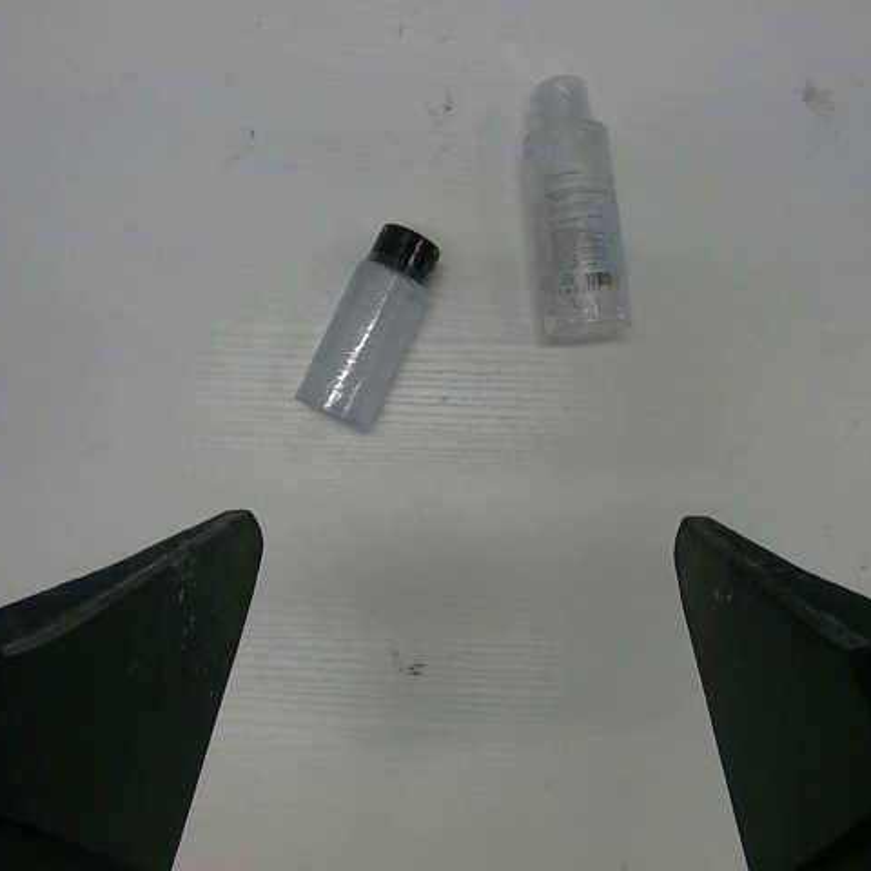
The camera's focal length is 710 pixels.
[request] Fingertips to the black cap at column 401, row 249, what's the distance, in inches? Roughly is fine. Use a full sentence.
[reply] From the fingertips, the distance to the black cap at column 401, row 249 comes to 8 in.
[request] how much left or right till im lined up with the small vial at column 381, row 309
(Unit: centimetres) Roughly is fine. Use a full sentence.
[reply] Seen from the wrist camera, the small vial at column 381, row 309 is offset from the fingertips by 4 cm to the left.
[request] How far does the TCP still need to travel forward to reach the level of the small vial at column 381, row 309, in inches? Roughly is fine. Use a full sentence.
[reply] Ignoring sideways offset, the small vial at column 381, row 309 is ahead of the fingertips along the tool axis by 6 in.
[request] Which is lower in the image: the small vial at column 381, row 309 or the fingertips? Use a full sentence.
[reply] In the image, the fingertips appear lower than the small vial at column 381, row 309.
